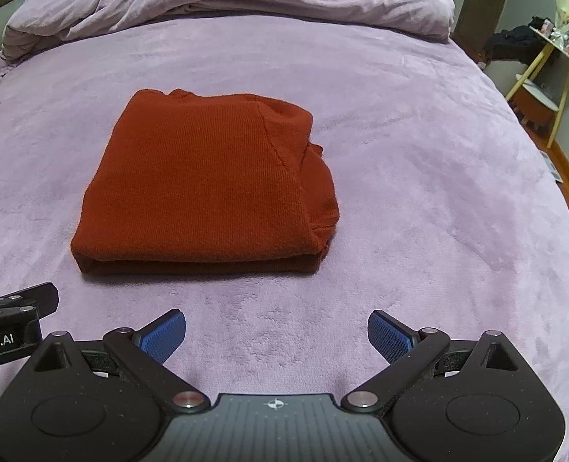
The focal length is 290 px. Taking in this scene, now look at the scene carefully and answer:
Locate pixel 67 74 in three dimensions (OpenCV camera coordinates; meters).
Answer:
(-0.509, -0.383, 0.484)

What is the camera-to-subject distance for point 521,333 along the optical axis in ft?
0.631

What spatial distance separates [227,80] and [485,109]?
1.552 feet

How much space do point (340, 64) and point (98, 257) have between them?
49.0cm

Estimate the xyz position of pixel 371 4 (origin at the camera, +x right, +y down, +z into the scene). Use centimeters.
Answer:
(24.3, -62.5, 60.7)

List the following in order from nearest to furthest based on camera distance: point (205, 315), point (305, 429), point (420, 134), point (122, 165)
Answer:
1. point (305, 429)
2. point (205, 315)
3. point (122, 165)
4. point (420, 134)

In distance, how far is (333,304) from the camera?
8.70 inches

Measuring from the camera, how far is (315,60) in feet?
1.554

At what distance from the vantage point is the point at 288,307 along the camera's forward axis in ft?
0.718

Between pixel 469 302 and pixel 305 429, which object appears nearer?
pixel 305 429

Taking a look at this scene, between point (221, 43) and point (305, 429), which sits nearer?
point (305, 429)

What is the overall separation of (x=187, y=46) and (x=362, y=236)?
1.805 ft

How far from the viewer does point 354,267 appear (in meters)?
0.241

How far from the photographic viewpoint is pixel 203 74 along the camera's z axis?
432mm

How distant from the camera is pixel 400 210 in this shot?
281 millimetres

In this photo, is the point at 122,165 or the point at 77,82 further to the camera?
the point at 77,82

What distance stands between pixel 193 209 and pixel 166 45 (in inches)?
20.46

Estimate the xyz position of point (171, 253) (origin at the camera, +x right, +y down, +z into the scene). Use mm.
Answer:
(-92, 18, 229)

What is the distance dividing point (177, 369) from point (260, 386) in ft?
0.198

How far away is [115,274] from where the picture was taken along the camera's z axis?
22.9 centimetres

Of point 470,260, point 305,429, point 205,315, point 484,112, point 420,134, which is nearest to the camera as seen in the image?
point 305,429

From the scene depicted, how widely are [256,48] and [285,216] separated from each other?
1.414ft

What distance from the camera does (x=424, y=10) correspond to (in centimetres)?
58.5
